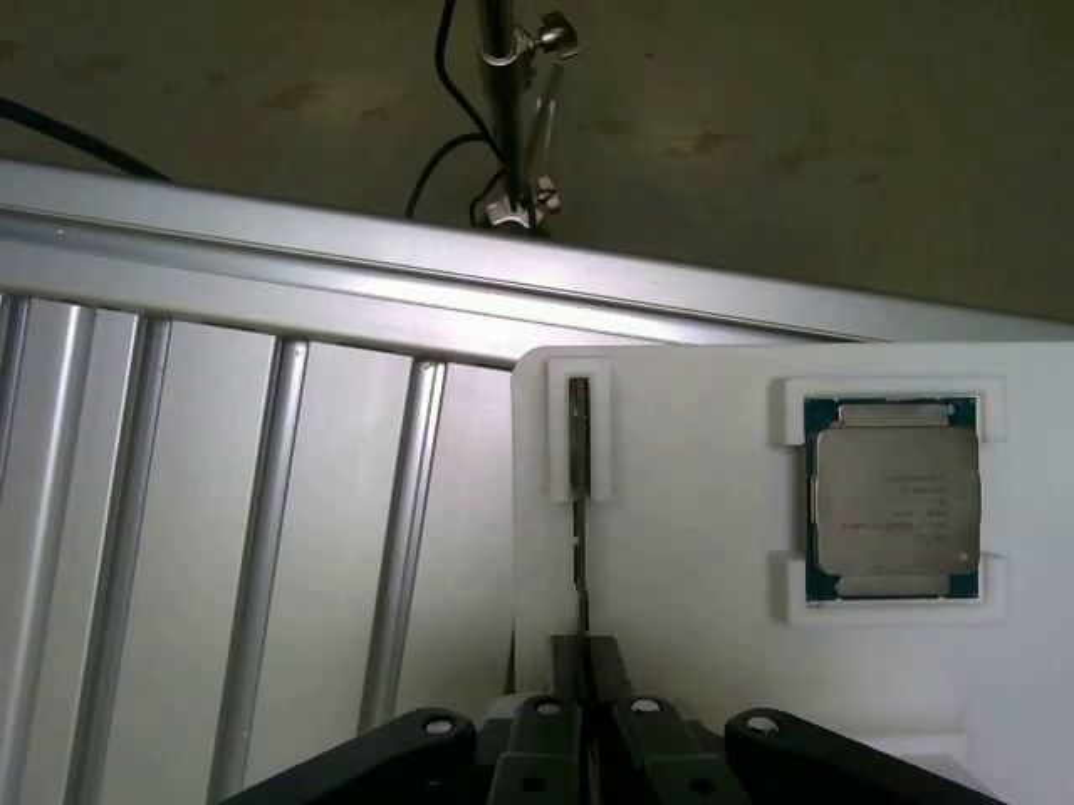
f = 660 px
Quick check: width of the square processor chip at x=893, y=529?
approx. 4 cm
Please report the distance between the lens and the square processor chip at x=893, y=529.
approx. 17 cm
